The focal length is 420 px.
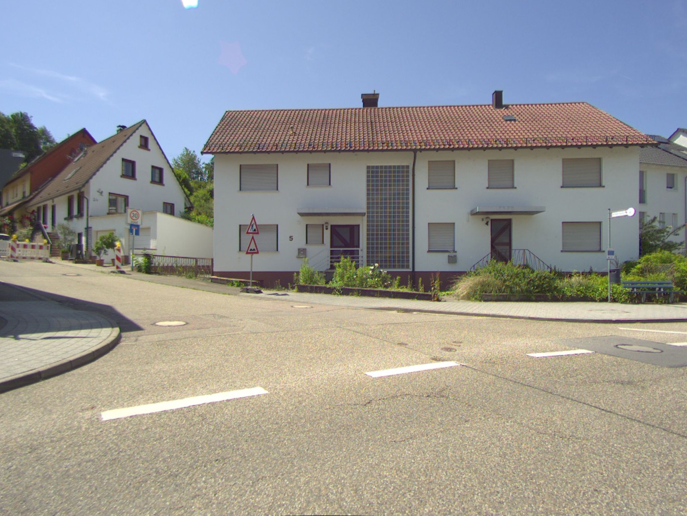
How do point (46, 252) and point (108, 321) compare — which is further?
point (46, 252)

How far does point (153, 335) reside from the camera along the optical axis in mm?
7272

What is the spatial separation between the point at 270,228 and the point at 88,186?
15335 mm

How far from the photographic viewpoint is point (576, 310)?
12.3 m

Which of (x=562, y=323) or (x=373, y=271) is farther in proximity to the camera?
(x=373, y=271)

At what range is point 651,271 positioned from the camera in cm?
1684

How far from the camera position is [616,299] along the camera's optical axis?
15.6 m

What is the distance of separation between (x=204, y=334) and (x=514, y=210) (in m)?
16.1

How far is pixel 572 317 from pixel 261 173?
14065 millimetres

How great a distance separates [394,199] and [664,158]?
2360 cm

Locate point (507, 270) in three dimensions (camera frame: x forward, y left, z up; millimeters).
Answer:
(15840, -6031, -431)

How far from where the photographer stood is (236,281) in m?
18.5

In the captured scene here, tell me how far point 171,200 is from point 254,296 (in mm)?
21789

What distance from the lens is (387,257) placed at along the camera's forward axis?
19708mm

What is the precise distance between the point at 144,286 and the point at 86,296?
3.74 metres

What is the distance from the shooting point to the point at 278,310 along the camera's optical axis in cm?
1132

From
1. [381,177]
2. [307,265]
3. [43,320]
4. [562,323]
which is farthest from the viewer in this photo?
[381,177]

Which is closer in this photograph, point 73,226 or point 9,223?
point 73,226

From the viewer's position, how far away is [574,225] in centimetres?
1958

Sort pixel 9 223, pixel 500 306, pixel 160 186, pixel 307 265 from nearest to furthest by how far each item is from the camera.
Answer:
pixel 500 306 → pixel 307 265 → pixel 160 186 → pixel 9 223

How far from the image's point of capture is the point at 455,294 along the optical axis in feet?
51.1

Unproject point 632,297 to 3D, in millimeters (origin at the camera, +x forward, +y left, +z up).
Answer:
(15804, -10522, -1376)

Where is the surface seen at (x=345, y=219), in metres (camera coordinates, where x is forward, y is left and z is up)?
(19.66, -0.07, 1.73)
